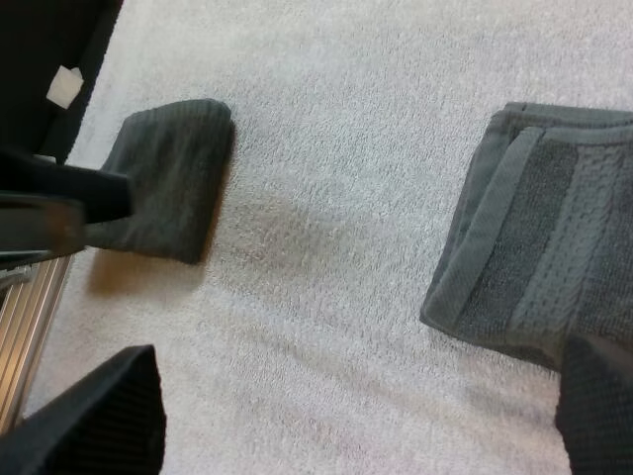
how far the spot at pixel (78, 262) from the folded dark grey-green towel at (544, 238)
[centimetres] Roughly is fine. Roughly 47 centimetres in a straight line.
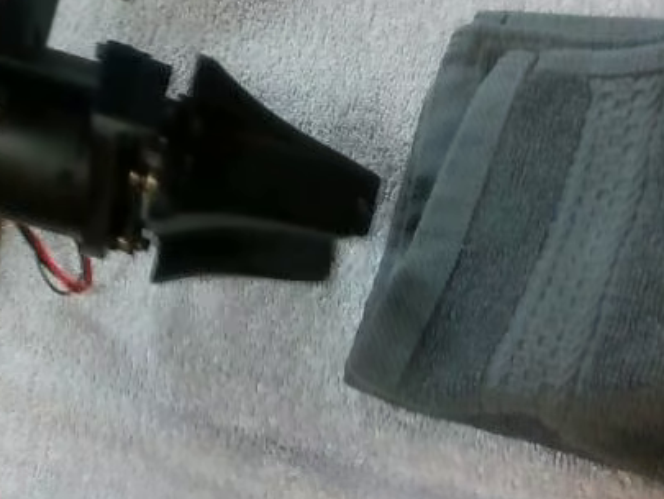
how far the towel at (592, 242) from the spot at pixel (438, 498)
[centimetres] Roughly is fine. Roughly 10 centimetres in a straight line.
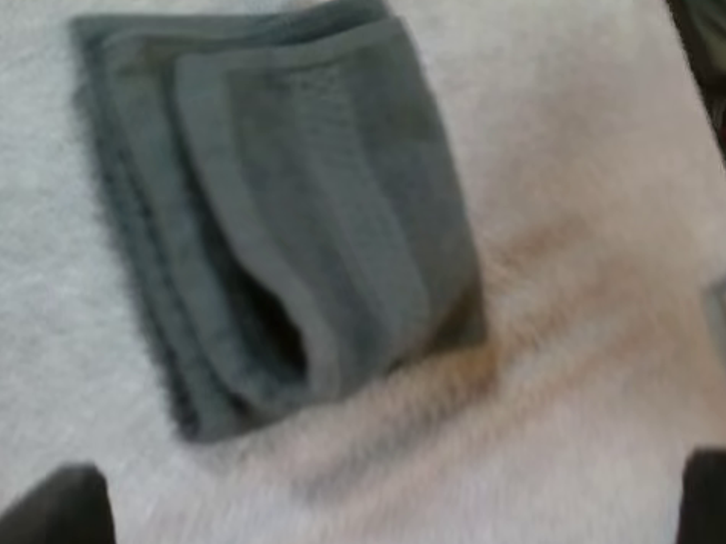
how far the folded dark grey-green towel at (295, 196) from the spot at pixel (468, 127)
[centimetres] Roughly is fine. Roughly 14 centimetres in a straight line.
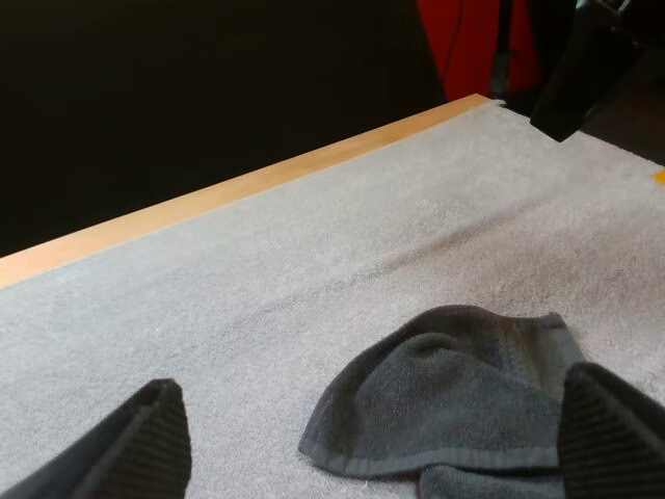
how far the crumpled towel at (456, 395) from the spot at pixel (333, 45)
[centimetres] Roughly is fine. Roughly 110 centimetres in a straight line.
